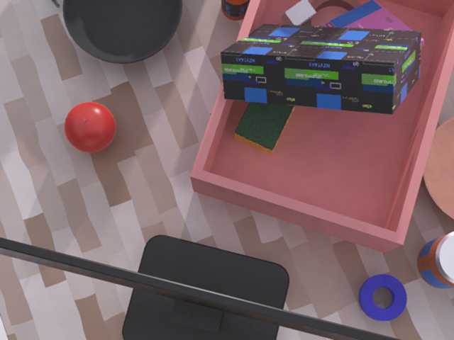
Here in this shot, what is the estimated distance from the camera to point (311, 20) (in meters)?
1.198

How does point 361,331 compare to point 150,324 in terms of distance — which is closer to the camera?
point 361,331

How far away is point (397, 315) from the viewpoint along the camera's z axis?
1.092 m

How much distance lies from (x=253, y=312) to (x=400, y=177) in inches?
22.42

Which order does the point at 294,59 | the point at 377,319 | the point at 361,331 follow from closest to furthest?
the point at 361,331 → the point at 294,59 → the point at 377,319

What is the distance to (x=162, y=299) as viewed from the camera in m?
1.104

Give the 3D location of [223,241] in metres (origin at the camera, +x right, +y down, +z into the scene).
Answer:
(-0.005, 0.107, 1.131)

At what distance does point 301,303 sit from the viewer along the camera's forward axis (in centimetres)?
111.3

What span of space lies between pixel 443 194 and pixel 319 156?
19.3 cm

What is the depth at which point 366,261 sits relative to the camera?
1.126 m

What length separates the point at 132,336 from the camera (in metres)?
1.093

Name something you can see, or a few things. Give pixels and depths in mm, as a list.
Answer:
- box [323,67]: 956 mm
- sponge [263,125]: 1122 mm

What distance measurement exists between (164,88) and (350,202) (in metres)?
0.335

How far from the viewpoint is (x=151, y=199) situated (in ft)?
3.751

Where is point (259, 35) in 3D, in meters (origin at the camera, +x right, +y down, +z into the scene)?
(0.046, -0.192, 1.075)

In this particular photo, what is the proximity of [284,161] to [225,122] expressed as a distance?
0.352 feet

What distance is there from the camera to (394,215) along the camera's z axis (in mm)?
1070

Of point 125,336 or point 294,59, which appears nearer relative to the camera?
point 294,59
